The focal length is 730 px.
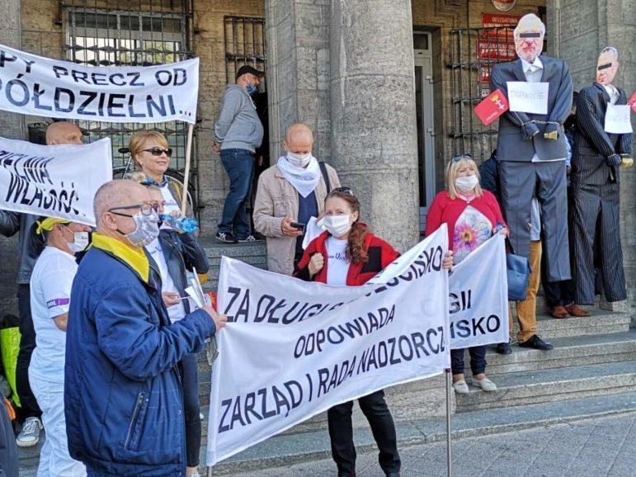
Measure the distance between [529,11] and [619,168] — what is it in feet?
18.6

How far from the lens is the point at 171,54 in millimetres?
10361

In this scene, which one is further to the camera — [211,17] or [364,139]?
[211,17]

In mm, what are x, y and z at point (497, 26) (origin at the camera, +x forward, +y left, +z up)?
(11952, -2941, 3457)

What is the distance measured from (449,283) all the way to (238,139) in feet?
12.6

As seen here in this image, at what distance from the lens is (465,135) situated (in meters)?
11.8

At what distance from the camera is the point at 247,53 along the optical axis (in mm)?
10524

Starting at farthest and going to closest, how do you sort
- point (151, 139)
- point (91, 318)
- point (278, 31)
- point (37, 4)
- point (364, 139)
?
point (37, 4) > point (278, 31) > point (364, 139) > point (151, 139) > point (91, 318)

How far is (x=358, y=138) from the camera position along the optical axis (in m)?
6.10

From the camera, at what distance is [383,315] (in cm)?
438

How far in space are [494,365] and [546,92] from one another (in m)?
2.54

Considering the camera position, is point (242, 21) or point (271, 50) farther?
point (242, 21)

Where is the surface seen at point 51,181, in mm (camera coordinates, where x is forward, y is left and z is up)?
(4598, 1665, 358)

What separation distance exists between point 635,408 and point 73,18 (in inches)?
327

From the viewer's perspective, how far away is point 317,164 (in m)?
5.93

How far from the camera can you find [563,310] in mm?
7357

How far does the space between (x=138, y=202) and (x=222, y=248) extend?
4.94 metres

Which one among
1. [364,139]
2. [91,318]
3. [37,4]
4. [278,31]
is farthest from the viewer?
[37,4]

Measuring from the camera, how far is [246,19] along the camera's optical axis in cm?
1053

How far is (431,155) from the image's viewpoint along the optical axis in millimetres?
11929

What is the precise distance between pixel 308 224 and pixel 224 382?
174 cm

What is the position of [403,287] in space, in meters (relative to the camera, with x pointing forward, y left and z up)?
(4.45, -0.53, -0.30)

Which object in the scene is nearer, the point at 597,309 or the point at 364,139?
the point at 364,139
